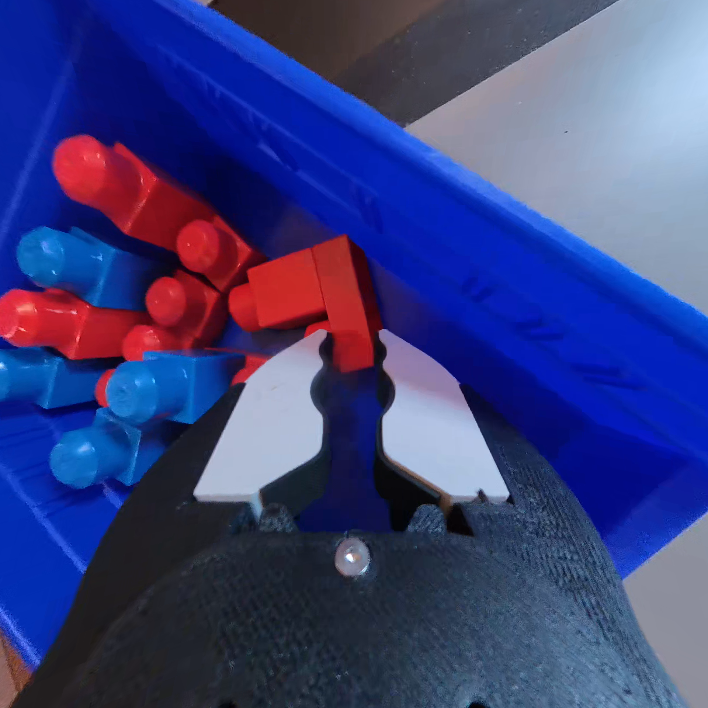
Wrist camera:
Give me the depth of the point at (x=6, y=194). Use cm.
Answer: About 13.1 cm.
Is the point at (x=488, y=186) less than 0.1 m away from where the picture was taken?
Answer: Yes.
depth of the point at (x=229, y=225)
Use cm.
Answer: About 17.3 cm.
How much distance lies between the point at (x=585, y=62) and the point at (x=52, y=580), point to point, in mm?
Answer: About 335 mm.
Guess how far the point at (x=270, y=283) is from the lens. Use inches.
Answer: About 5.9 in.
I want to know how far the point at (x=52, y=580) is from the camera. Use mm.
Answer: About 127 mm.
